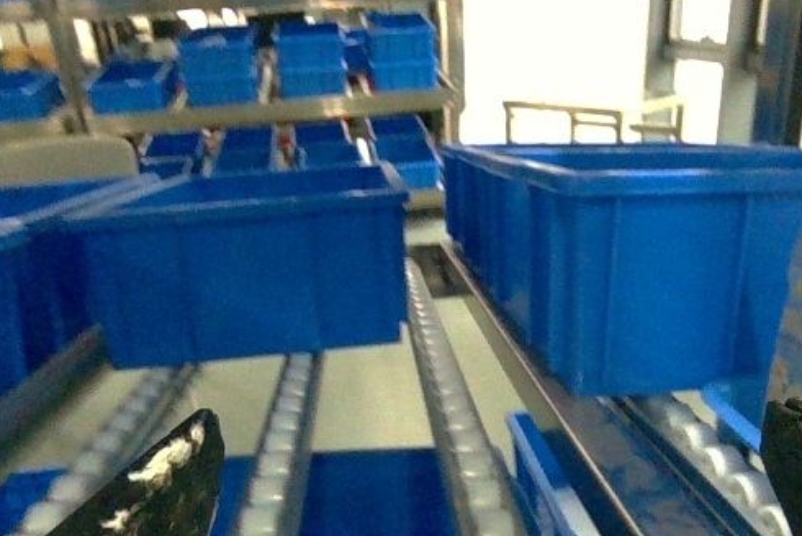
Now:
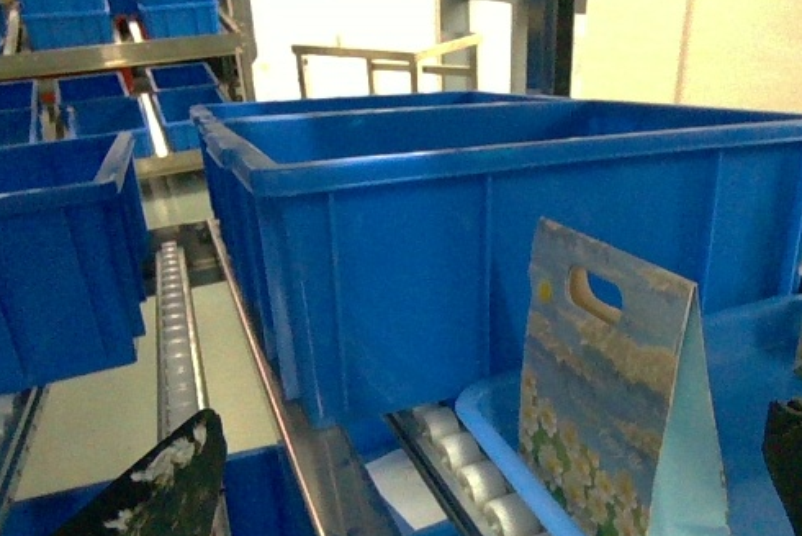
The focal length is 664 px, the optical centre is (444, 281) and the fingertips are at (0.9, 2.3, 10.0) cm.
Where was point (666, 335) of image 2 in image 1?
out of view
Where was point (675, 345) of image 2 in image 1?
out of view
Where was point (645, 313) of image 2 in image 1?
out of view
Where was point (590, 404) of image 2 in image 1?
out of view
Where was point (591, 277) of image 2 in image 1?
out of view
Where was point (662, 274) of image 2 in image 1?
out of view
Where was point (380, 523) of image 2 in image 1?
[644, 465]
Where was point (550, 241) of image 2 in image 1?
out of view
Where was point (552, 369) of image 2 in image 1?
out of view
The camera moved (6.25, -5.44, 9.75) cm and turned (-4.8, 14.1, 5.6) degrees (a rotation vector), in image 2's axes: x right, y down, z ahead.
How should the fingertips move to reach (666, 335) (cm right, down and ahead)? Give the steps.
In image 1: out of view, so can't triangulate
Depth by eye: about 27.5 cm
Right of the camera = (x - centre x) * depth / focal length = (666 - 444) * 27.5 / 664 = 9.2 cm
Down from the camera = (y - centre y) * depth / focal length = (335 - 281) * 27.5 / 664 = 2.2 cm
Offset = (right, down, depth) - fingertips = (9.2, 2.2, 27.5) - (0.9, 2.3, 10.0) = (8.3, -0.1, 17.5) cm
Between the fingers? no
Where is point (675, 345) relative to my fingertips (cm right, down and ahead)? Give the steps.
In image 1: out of view, so can't triangulate
Depth by eye: about 27.1 cm
Right of the camera = (x - centre x) * depth / focal length = (675 - 444) * 27.1 / 664 = 9.4 cm
Down from the camera = (y - centre y) * depth / focal length = (345 - 281) * 27.1 / 664 = 2.6 cm
Offset = (right, down, depth) - fingertips = (9.4, 2.6, 27.1) - (0.9, 2.3, 10.0) = (8.5, 0.3, 17.1) cm
Between the fingers? no
